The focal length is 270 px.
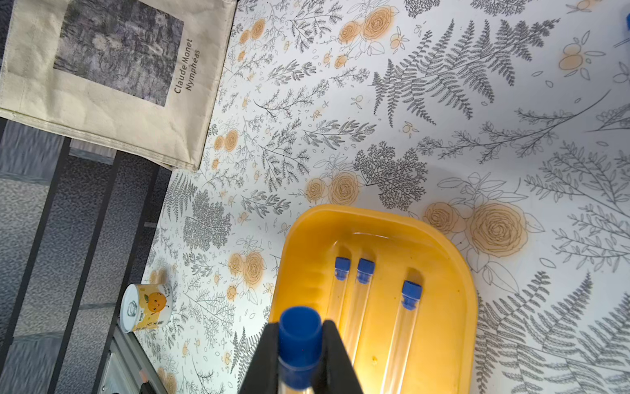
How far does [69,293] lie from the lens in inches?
22.11

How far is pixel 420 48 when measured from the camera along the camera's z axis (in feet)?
0.96

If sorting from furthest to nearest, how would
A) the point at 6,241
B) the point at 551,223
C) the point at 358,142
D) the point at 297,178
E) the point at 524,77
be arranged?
the point at 6,241 > the point at 297,178 > the point at 358,142 > the point at 524,77 > the point at 551,223

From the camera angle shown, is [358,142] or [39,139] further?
[39,139]

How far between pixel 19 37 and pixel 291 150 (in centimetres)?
42.9

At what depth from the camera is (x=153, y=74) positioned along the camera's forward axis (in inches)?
18.83

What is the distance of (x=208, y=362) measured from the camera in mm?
415

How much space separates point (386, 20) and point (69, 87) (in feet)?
1.63

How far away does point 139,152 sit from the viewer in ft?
1.63

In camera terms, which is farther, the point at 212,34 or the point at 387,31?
the point at 212,34

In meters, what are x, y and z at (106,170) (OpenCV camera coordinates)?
(-0.460, -0.055, 0.570)

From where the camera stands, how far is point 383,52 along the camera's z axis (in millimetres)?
320

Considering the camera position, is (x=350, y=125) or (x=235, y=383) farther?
(x=235, y=383)

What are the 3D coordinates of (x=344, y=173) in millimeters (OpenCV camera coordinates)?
(33, -27, 325)

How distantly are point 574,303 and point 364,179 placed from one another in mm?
180

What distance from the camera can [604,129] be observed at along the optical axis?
0.665 ft

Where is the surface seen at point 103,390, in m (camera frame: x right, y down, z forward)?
(-0.491, 0.415, 0.622)

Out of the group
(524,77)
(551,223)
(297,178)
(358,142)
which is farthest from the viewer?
(297,178)

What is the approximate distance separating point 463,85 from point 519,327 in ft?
0.63

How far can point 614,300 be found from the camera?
18.9 centimetres

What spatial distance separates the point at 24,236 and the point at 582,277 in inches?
31.20

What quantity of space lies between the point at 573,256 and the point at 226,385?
40.3cm

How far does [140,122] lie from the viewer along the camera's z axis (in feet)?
1.58
